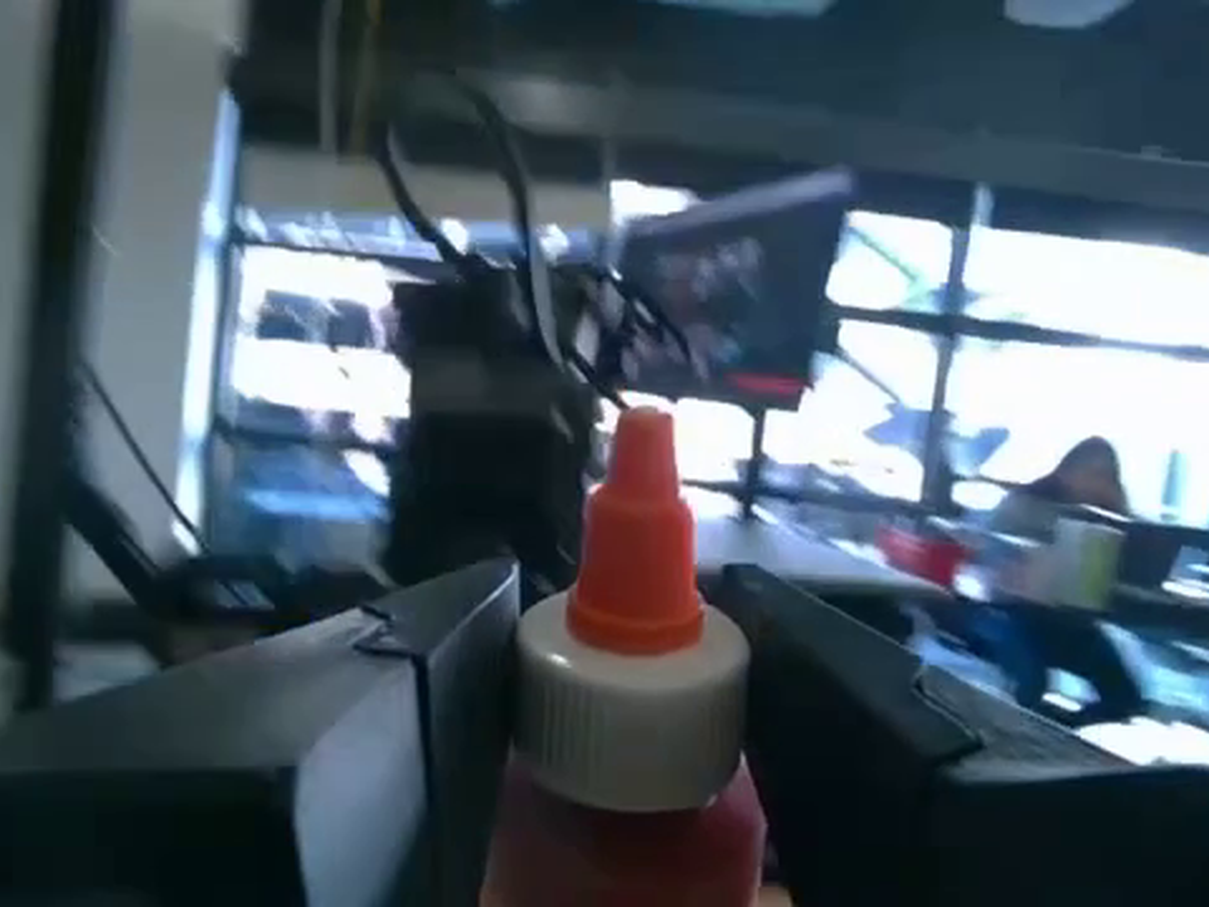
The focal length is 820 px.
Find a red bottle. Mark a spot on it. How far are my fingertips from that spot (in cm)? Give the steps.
Where the fingertips would meet: at (630, 594), depth ≈ 10.9 cm
Red bottle: at (628, 815), depth ≈ 9.5 cm
Ahead = object depth − fingertip depth = 9.5 − 10.9 = -1.4 cm
Right of the fingertips ≈ -0.2 cm
Down from the fingertips ≈ 2.4 cm
Total distance = √(ahead² + right² + down²) = √((-1.4)² + (-0.2)² + 2.4²) = 2.8 cm
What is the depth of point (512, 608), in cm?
10.1
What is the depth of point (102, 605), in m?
0.570
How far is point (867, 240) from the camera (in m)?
3.493
